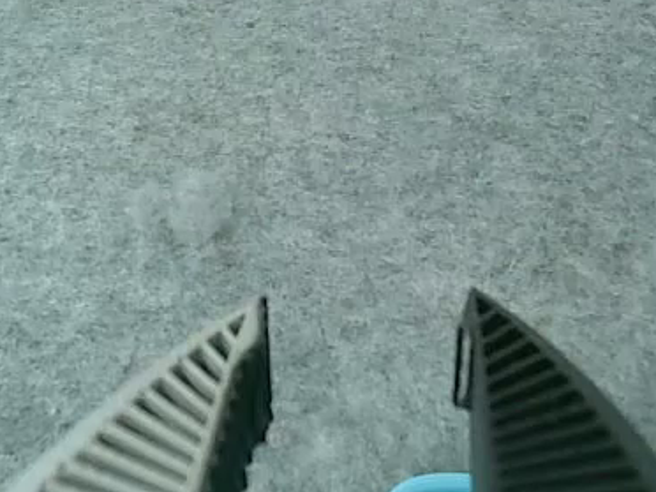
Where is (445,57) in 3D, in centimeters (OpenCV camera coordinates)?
(4.9, -7.9, 32.6)

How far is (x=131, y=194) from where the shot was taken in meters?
0.29

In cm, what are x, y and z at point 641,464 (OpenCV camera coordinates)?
(3.5, 2.4, 9.0)

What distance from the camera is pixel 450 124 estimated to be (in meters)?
0.30

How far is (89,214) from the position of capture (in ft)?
0.94

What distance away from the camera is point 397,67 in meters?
0.32

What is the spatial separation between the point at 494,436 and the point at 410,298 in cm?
16.2

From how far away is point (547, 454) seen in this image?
0.312 ft

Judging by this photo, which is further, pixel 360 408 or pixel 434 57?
pixel 434 57

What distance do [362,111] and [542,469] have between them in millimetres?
231

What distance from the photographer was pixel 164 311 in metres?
0.26

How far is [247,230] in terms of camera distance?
0.28 meters

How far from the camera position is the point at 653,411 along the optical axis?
237mm

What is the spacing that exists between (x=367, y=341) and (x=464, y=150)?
8.7 cm

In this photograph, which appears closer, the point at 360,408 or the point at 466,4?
the point at 360,408

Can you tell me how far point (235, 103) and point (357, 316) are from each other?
10.8 centimetres

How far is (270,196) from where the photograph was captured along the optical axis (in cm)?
28.8

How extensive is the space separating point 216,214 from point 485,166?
100 mm

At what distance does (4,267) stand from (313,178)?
110 millimetres

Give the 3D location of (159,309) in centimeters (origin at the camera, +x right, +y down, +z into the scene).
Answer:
(-5.5, 2.0, 26.3)

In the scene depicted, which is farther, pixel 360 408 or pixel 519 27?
pixel 519 27
